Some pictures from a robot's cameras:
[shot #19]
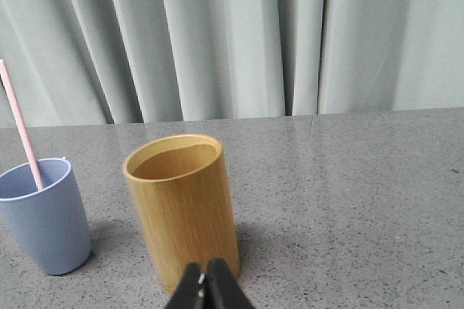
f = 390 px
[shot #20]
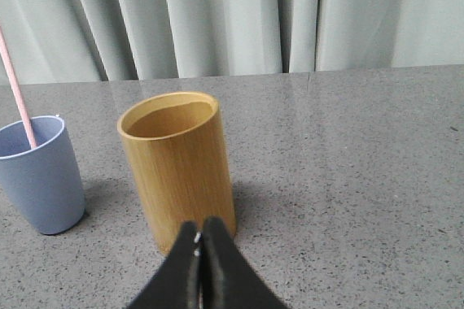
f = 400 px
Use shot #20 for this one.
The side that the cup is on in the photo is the left.
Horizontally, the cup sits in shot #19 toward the left.
